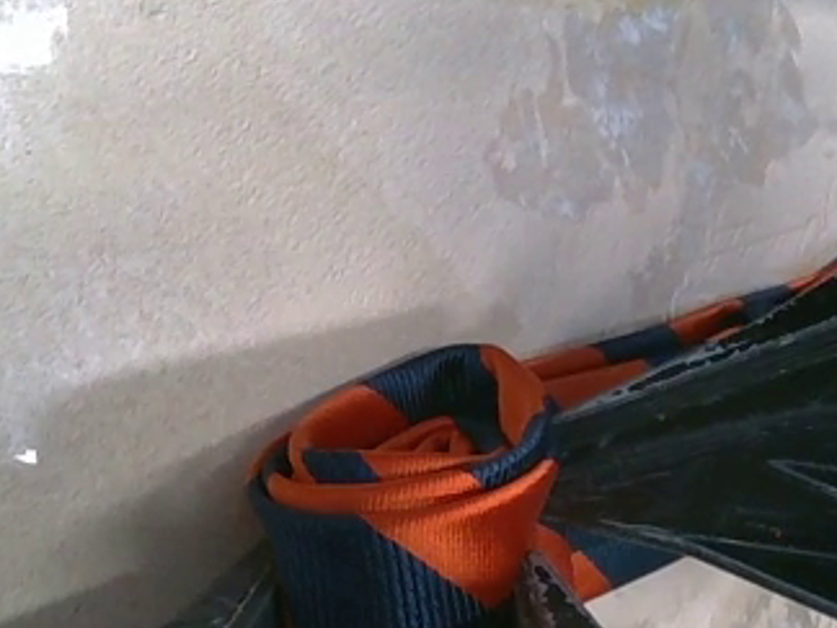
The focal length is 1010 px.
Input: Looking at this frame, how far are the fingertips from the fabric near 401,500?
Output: ~3.3 cm
